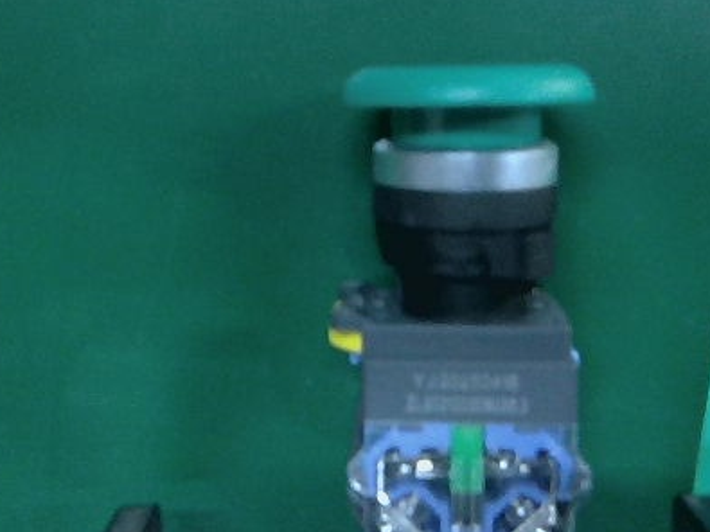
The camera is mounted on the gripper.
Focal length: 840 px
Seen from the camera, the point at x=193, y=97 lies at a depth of 140 millimetres.
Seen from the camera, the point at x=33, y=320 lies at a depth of 145 millimetres.
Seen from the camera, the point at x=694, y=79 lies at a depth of 144 millimetres.
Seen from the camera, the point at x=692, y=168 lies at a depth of 146 millimetres.
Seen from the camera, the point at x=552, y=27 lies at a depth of 142 millimetres.
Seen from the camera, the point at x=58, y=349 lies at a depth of 146 millimetres.
